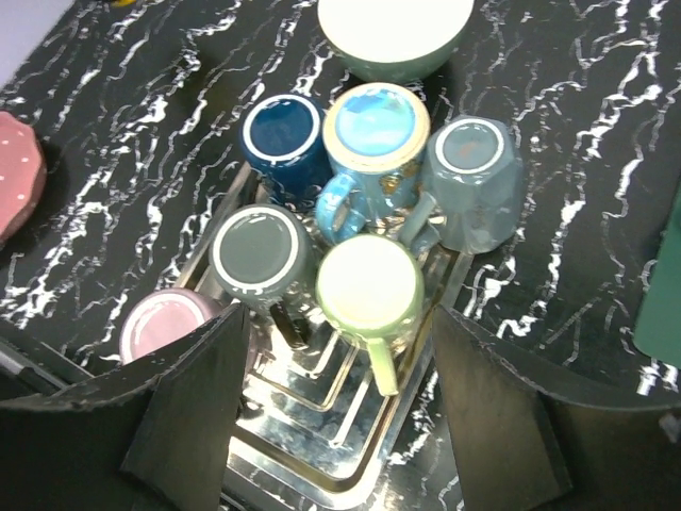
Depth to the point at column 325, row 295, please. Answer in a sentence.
The depth is 31.4 centimeters.

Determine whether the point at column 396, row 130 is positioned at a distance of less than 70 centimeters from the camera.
Yep.

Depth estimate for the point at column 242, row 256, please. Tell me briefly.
About 33.5 centimeters.

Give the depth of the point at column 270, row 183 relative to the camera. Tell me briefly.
About 38.9 centimeters.

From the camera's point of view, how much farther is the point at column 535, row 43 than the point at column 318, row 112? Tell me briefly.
Around 9.4 centimeters deeper.

